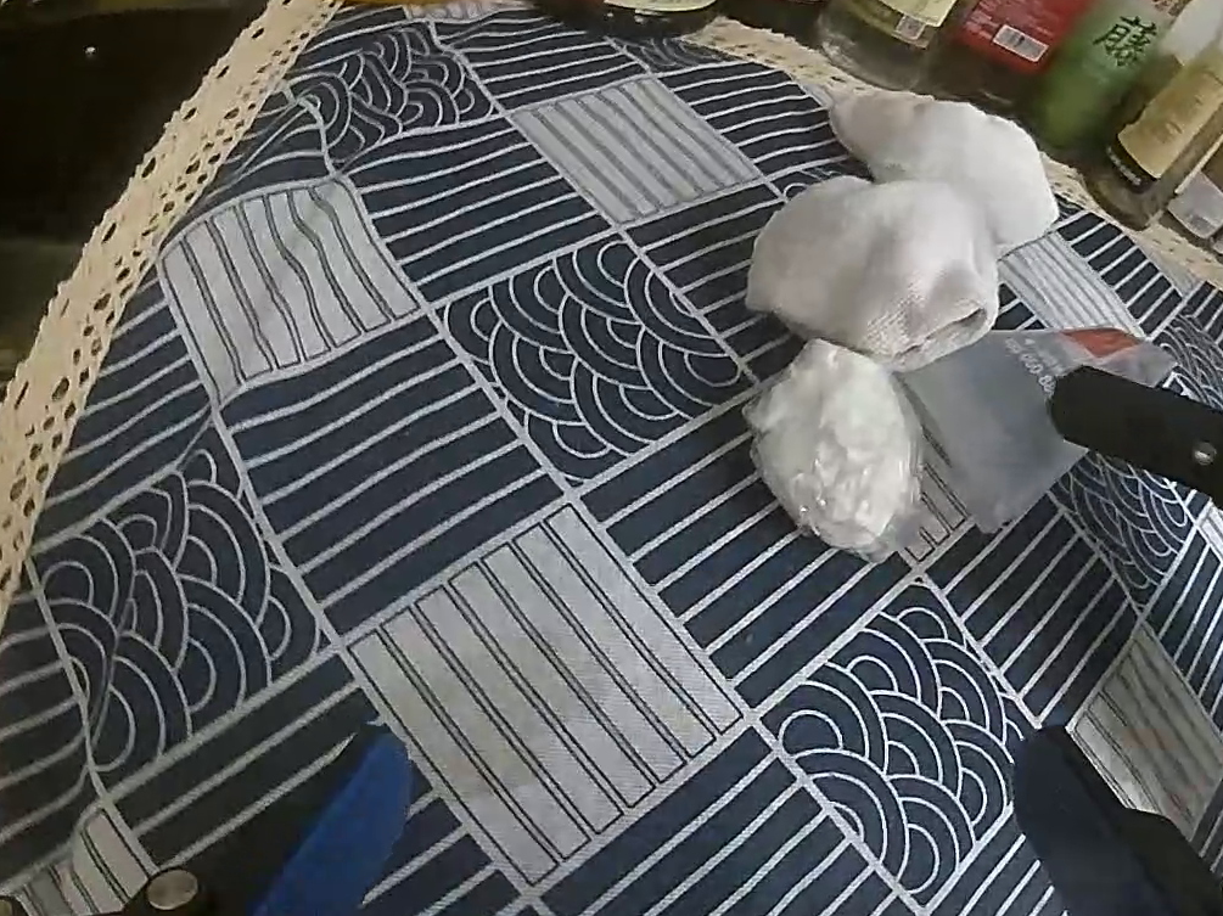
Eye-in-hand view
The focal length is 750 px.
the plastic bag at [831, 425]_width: 0.053m
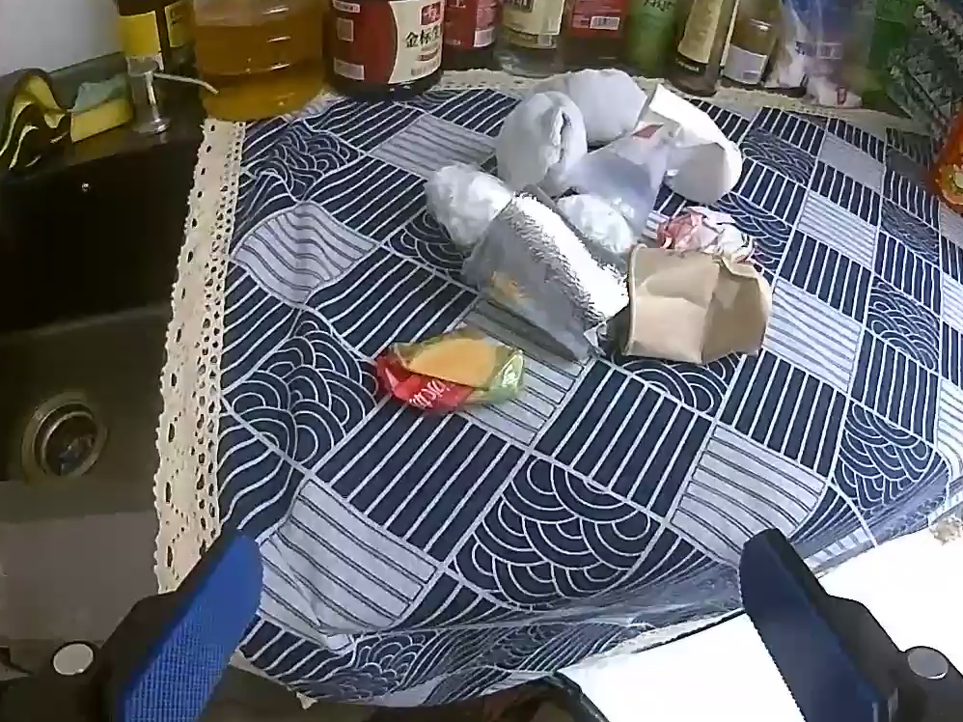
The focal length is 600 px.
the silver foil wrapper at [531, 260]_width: 0.051m
